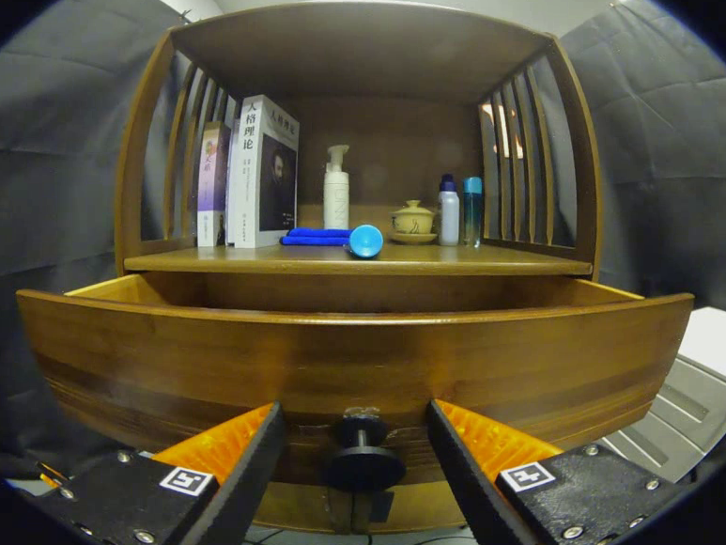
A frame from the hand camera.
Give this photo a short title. Gripper at a wooden cabinet
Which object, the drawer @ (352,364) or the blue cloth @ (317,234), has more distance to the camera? the blue cloth
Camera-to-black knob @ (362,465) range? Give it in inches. 4.1 inches
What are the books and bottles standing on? A brown wooden shelf
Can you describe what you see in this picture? A two-fingered gripper with orange pads is in front of a wooden cabinet with an open drawer, and the shelf above holds books, bottles, a folded blue cloth and a lidded cup on a saucer.
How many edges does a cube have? A cube has 12 edges.
